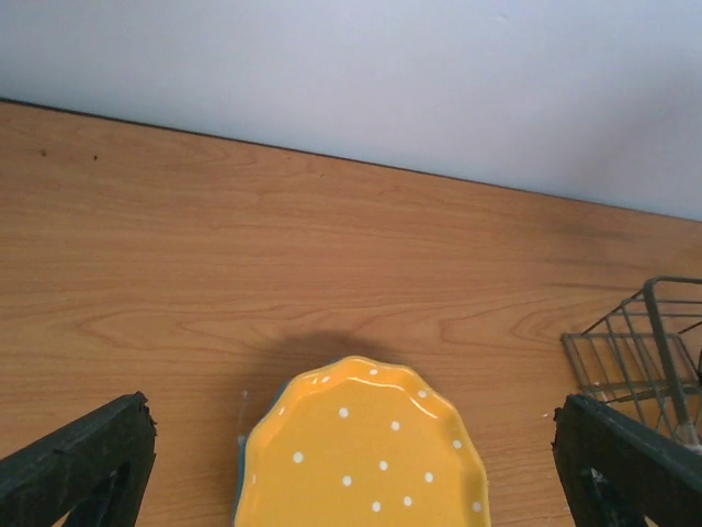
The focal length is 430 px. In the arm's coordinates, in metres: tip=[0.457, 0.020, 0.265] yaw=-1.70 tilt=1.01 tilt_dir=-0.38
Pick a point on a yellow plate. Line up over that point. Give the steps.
Yellow plate: at (359, 445)
Where the gripper would land: (218, 485)
Gap right in the image ≈ 0.095 m
Gap up in the image ≈ 0.029 m
Image right, in the arm's axes = (cos(yaw), sin(yaw)) = (cos(-1.70), sin(-1.70)) = (-0.129, -0.992)
Image up, in the arm's axes = (-sin(yaw), cos(yaw)) = (0.992, -0.129)
Move = gap right × image right + gap up × image up = 0.095 × (-0.129, -0.992) + 0.029 × (0.992, -0.129) = (0.017, -0.098) m
Target = tip + move = (0.457, 0.020) + (0.017, -0.098) = (0.474, -0.078) m
Length of the move = √(0.017² + (-0.098)²) = 0.099 m
Lined up before moving (within 0.02 m)? 0.099 ≥ 0.02, so no
